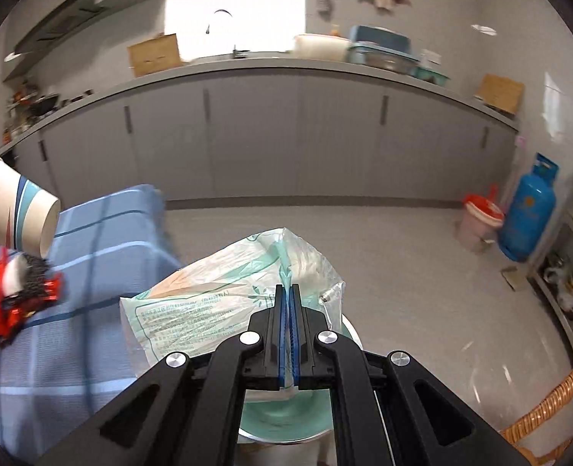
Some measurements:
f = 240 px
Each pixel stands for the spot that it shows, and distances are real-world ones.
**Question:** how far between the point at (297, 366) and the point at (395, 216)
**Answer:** 135.0 cm.

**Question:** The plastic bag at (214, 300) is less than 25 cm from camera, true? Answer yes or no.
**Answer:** Yes.

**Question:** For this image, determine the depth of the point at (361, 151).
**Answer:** 108.9 cm.

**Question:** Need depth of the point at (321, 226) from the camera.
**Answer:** 115.9 cm.

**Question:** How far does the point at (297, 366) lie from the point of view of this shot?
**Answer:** 6.9 cm.

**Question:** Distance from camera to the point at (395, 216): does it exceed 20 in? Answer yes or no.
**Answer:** Yes.

